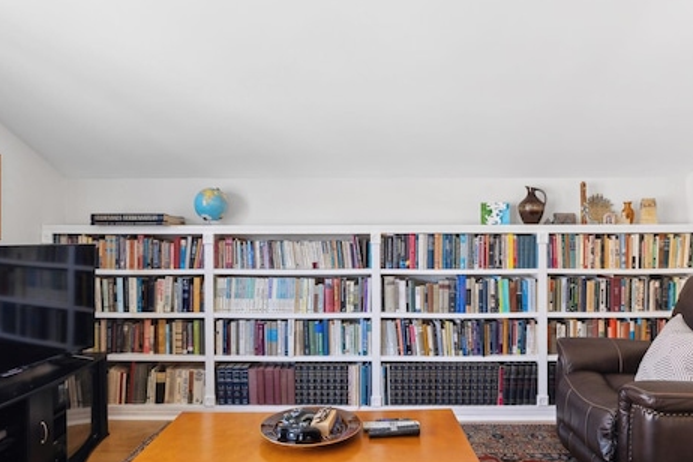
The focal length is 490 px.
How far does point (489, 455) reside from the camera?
2.58m

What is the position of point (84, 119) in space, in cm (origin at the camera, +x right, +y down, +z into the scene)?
(-152, -65, 292)

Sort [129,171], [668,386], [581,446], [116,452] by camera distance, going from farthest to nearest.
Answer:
[129,171] > [116,452] > [581,446] > [668,386]

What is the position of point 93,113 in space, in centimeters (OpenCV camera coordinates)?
(-144, -67, 287)

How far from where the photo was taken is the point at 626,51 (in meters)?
2.27

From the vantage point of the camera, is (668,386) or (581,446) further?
(581,446)

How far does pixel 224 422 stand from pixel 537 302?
2.09 metres

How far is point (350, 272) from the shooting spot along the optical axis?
3.15m

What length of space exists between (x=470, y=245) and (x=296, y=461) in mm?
1933

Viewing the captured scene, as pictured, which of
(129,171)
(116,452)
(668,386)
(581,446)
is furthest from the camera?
(129,171)

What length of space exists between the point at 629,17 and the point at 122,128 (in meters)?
2.75

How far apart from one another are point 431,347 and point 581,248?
1169mm

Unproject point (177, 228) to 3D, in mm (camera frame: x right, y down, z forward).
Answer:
(-1085, -13, 3193)

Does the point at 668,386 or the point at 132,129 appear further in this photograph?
the point at 132,129

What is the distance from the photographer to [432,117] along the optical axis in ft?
9.16

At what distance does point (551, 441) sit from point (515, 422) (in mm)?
337

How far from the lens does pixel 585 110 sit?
269cm

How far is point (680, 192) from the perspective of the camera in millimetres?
3344

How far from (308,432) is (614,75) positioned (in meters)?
2.23

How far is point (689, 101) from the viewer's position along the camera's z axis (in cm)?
259

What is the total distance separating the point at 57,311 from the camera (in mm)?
2535

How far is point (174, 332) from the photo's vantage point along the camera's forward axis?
10.6 feet

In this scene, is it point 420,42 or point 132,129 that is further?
point 132,129
